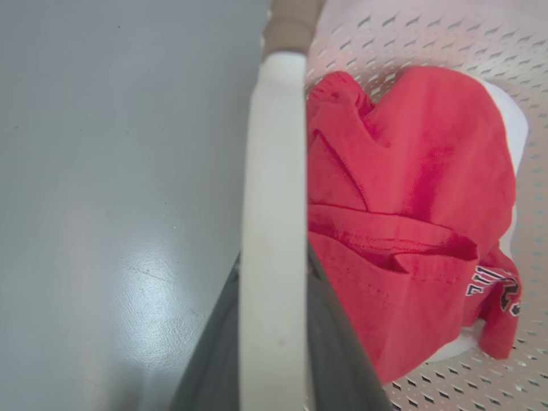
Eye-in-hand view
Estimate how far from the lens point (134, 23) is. 32.9 centimeters
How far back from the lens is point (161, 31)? 33.8 centimeters
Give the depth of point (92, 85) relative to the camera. 32.0 centimeters
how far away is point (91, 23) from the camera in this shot 31.5 centimeters
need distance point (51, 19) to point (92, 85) 8.6 centimeters
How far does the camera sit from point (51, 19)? 30.3 centimeters
